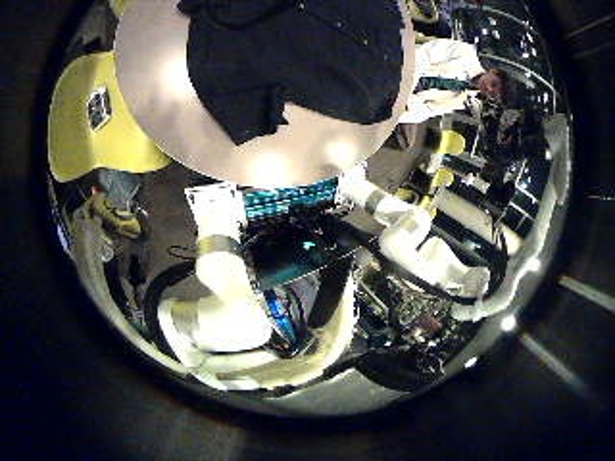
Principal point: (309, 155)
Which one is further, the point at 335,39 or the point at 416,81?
the point at 416,81

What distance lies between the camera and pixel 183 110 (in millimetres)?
188

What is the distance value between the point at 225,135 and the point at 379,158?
1.881 meters

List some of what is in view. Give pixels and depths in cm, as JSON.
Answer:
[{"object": "whole garment", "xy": [289, 68], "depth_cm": 24.4}, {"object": "table", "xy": [183, 116], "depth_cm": 19.1}]

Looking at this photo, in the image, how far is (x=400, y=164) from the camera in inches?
85.17

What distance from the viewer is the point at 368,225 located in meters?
2.456

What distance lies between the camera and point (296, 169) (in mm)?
344

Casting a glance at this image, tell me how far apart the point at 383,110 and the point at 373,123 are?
5.2 centimetres

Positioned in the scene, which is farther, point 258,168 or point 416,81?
point 416,81

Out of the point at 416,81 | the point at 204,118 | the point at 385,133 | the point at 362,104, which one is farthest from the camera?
the point at 416,81

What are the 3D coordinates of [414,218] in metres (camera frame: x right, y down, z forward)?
(0.269, 0.162, 0.305)

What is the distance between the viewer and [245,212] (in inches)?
14.73

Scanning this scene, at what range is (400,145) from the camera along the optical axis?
98.4 cm

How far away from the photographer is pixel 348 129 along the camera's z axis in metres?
0.380

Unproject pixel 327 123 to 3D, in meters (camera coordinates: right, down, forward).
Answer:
(0.043, -0.075, 0.342)

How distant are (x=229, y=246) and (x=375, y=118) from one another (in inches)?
18.72

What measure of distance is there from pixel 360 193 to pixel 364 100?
11.36 inches

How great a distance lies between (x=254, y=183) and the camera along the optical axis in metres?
0.302
